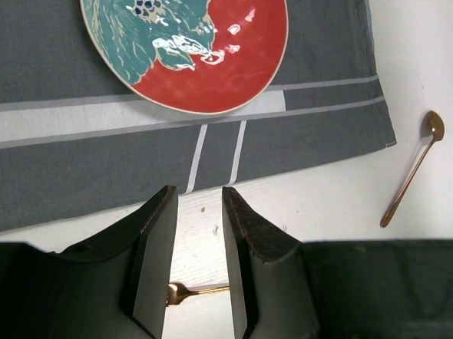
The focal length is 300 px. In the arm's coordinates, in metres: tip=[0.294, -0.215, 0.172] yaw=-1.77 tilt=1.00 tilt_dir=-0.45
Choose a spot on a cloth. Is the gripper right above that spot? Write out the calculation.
Cloth: at (61, 143)
Where the gripper would land: (145, 185)
Offset right in the image ≈ -0.075 m
Offset up in the image ≈ 0.038 m
Image right, in the arm's axes = (cos(yaw), sin(yaw)) = (cos(-1.77), sin(-1.77)) = (-0.198, -0.980)
Image up, in the arm's axes = (-sin(yaw), cos(yaw)) = (0.980, -0.198)
Move = offset right × image right + offset up × image up = -0.075 × (-0.198, -0.980) + 0.038 × (0.980, -0.198) = (0.052, 0.066) m
Target = tip + move = (0.294, -0.215) + (0.052, 0.066) = (0.346, -0.149) m
Length of the move = √(0.052² + 0.066²) = 0.084 m
Lined up (within 0.02 m)? 0.084 ≥ 0.02, so no
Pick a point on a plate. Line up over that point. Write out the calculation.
Plate: at (194, 40)
Where the gripper would land: (145, 185)
Offset right in the image ≈ 0.047 m
Offset up in the image ≈ 0.149 m
Image right, in the arm's axes = (cos(yaw), sin(yaw)) = (cos(-1.77), sin(-1.77)) = (-0.198, -0.980)
Image up, in the arm's axes = (-sin(yaw), cos(yaw)) = (0.980, -0.198)
Move = offset right × image right + offset up × image up = 0.047 × (-0.198, -0.980) + 0.149 × (0.980, -0.198) = (0.137, -0.076) m
Target = tip + move = (0.294, -0.215) + (0.137, -0.076) = (0.431, -0.291) m
Length of the move = √(0.137² + (-0.076)²) = 0.157 m
Lined up to begin with (within 0.02 m)? 0.157 ≥ 0.02, so no
